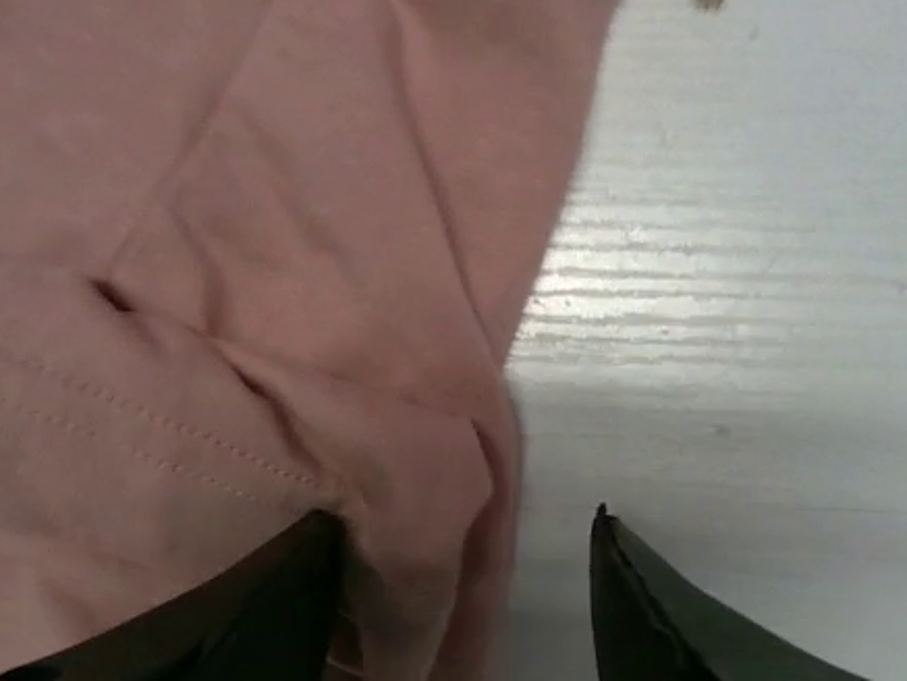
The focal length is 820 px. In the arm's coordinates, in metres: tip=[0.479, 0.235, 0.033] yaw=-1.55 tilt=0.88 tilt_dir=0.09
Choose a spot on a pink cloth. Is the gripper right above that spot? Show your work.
Pink cloth: at (194, 208)
Where the gripper would land: (463, 533)
Error right in the picture: about -0.049 m
Error up in the picture: about 0.059 m
Picture right, in the arm's axes = (cos(yaw), sin(yaw)) = (cos(-1.55), sin(-1.55)) = (0.021, -1.000)
Picture up, in the arm's axes = (-sin(yaw), cos(yaw)) = (1.000, 0.021)
Move = error right * picture right + error up * picture up = -0.049 * (0.021, -1.000) + 0.059 * (1.000, 0.021) = (0.058, 0.050) m
Target = tip + move = (0.479, 0.235) + (0.058, 0.050) = (0.537, 0.285) m
Distance to move = sqrt(0.058^2 + 0.050^2) = 0.077 m
Lined up (within 0.02 m)? 0.077 >= 0.02, so no
